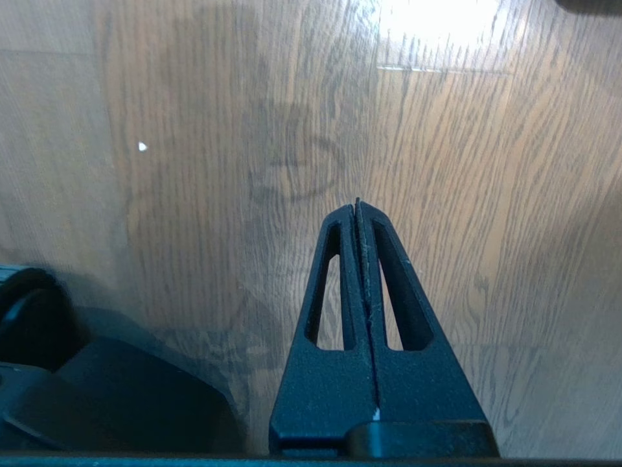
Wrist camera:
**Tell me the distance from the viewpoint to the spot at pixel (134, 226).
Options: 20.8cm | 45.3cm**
45.3cm

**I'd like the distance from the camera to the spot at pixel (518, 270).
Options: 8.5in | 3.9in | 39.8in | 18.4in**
18.4in

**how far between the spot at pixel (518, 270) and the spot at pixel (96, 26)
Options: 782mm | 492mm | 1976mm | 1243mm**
492mm

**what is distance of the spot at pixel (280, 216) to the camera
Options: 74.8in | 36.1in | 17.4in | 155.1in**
17.4in

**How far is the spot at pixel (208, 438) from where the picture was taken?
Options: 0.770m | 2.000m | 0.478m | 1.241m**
0.478m

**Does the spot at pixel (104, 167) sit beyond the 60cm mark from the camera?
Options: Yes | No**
No

